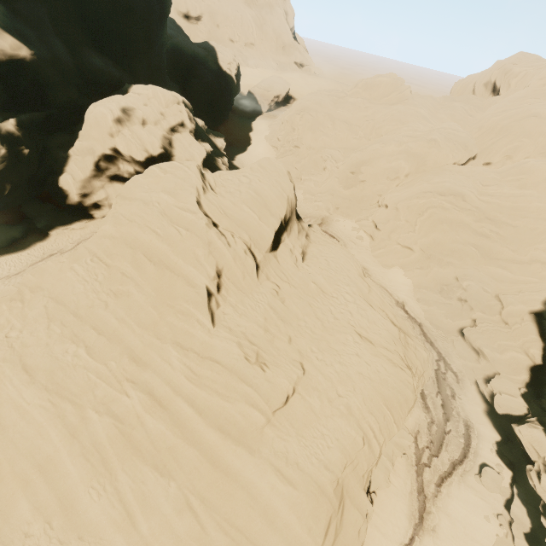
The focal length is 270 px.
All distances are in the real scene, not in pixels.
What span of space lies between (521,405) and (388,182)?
26648 millimetres

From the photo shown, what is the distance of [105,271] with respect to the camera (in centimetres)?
1521

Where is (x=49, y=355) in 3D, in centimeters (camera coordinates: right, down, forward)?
(-1031, 379, 1256)

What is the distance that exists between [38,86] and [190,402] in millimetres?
33775

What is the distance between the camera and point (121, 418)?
1179 centimetres

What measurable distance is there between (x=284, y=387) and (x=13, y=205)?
33.5 m

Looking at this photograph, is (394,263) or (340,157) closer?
(394,263)

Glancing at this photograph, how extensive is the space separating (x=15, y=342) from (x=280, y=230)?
15709mm

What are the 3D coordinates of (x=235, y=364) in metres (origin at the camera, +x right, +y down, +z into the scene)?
(-1.64, 4.05, 12.06)

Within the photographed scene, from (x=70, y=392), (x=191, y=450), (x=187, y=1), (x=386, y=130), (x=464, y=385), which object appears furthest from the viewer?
(x=187, y=1)

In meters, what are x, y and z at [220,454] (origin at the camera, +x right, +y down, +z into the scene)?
(-2.18, 7.54, 11.36)

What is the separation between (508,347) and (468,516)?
12.4 meters

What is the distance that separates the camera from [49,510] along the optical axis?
10.4 meters

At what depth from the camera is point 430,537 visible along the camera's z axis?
1800 cm

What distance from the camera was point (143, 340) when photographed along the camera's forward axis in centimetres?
1344

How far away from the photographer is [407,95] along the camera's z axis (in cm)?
3972

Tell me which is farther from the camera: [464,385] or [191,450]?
[464,385]

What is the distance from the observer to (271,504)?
10758 millimetres

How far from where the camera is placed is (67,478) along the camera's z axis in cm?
1084

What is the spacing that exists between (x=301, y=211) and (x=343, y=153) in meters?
11.3

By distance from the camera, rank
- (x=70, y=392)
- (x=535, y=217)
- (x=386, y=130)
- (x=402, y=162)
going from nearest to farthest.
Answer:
1. (x=70, y=392)
2. (x=535, y=217)
3. (x=402, y=162)
4. (x=386, y=130)

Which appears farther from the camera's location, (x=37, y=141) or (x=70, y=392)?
(x=37, y=141)

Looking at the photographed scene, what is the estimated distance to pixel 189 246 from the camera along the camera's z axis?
587 inches
